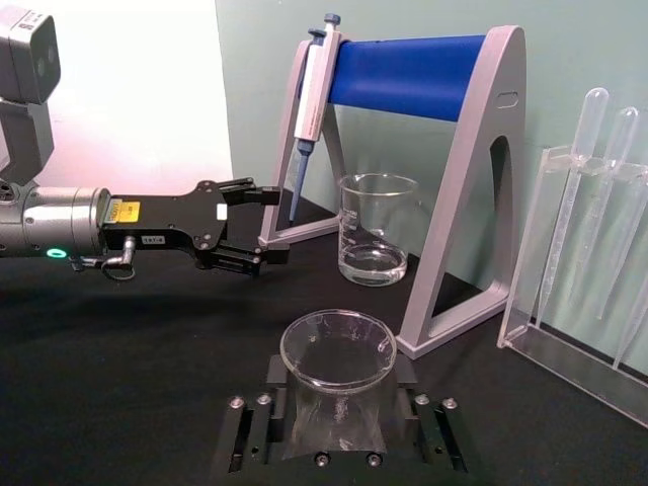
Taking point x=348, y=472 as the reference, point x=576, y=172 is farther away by 0.20m.
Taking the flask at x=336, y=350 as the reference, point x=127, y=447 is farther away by 0.11m.
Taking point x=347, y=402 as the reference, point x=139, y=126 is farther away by 0.78m.
